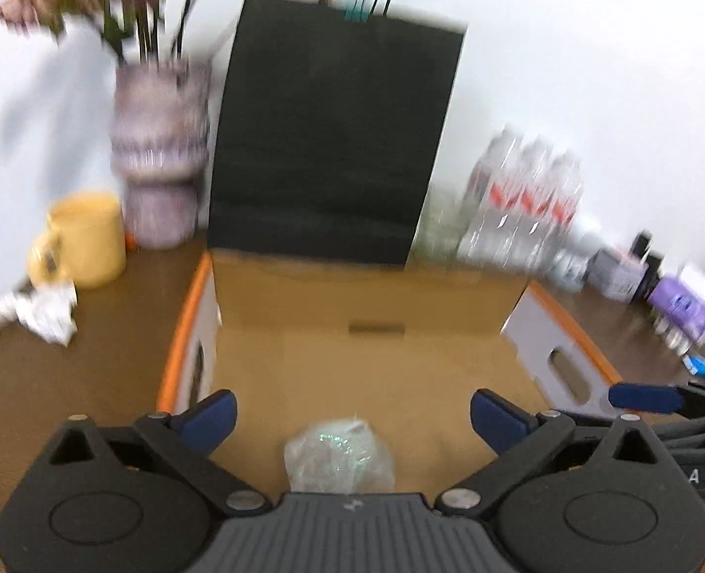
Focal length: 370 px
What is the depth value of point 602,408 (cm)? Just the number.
25.3

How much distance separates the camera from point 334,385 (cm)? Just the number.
29.6

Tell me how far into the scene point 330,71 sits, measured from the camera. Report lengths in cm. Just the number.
36.0

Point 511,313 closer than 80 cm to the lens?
Yes

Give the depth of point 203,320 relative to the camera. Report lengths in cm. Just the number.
25.8

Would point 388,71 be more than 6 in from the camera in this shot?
Yes

